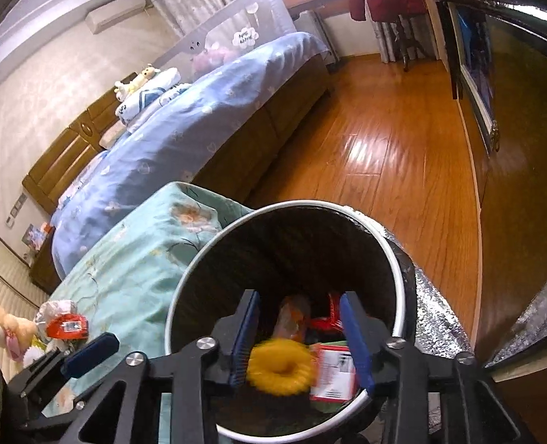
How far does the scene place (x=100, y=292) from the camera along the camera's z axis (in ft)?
0.920

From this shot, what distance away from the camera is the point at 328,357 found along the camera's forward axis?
16.6 centimetres

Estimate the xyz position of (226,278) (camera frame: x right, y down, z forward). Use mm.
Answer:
(-51, 59, 255)

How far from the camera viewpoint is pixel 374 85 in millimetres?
1385

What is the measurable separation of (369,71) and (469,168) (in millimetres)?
1375

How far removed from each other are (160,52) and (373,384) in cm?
346.8

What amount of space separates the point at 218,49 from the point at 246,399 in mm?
2224

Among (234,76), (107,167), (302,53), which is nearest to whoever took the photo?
(107,167)

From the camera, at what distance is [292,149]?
122.6cm

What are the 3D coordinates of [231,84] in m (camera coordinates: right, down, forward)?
(-0.179, -0.551, 0.872)

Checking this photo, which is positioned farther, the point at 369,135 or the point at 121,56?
the point at 121,56

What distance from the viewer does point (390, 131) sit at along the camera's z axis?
0.984 metres

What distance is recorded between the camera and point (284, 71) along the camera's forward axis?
41.76 inches

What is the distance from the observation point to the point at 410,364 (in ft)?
0.197

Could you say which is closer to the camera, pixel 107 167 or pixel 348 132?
pixel 107 167

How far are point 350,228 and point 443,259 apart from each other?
527 mm

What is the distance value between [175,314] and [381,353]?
190 mm

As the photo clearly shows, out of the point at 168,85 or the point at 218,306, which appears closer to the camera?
the point at 218,306

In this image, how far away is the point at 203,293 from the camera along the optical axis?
0.779 feet

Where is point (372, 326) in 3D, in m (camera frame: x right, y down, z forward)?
(0.038, 0.041, 0.086)

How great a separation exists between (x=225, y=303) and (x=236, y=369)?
7.41 inches

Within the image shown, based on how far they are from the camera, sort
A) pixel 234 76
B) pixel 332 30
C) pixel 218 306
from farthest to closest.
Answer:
pixel 332 30, pixel 234 76, pixel 218 306

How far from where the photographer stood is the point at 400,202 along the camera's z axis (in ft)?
2.385
